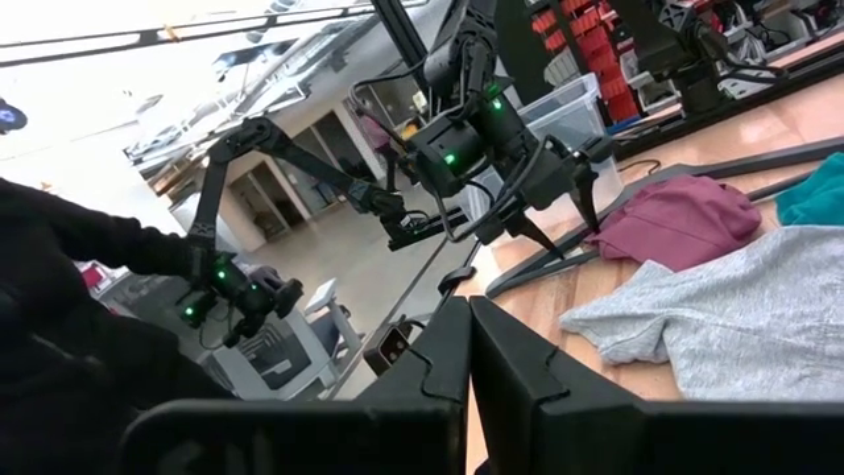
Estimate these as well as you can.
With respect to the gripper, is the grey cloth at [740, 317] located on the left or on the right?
right

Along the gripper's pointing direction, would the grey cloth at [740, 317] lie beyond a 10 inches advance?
no

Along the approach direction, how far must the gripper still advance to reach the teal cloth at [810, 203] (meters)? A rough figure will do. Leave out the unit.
0.22

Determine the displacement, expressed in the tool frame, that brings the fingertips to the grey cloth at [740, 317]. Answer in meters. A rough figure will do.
0.20 right; 0.09 down; 0.15 forward

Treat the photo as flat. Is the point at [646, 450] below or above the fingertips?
below

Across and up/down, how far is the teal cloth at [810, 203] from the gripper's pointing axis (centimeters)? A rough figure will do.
29 right; 3 down

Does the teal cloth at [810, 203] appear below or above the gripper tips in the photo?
above

